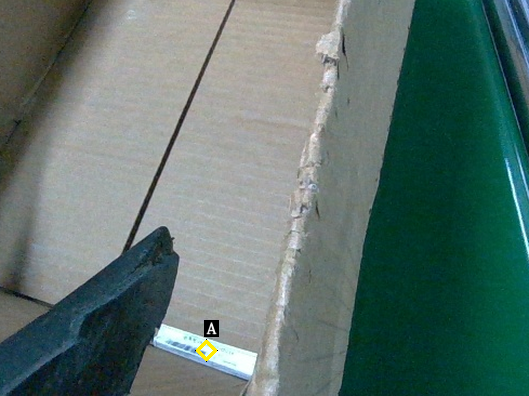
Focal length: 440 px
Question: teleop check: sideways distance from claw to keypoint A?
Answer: left: 75 mm

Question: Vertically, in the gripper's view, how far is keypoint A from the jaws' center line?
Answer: down: 161 mm

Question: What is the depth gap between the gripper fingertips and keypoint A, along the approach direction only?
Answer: roughly 82 mm

